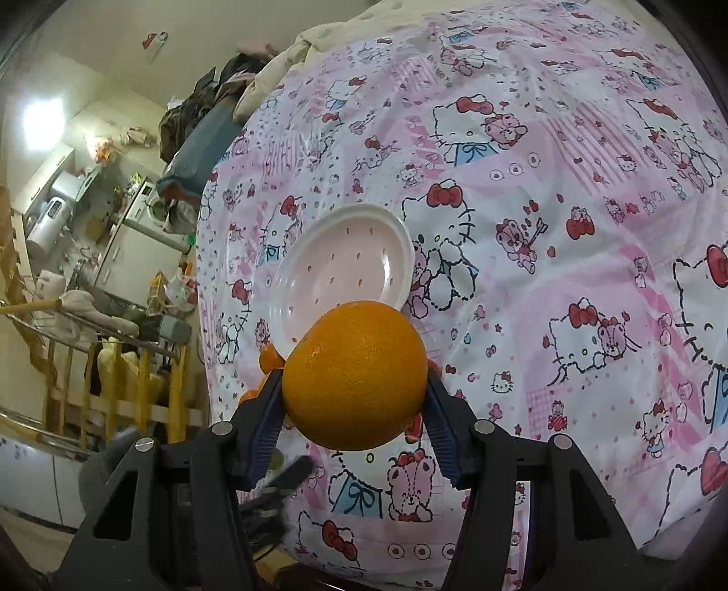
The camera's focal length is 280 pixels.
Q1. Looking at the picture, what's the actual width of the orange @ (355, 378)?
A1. About 5.0 centimeters.

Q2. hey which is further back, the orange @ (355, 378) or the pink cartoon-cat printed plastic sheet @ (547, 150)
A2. The pink cartoon-cat printed plastic sheet.

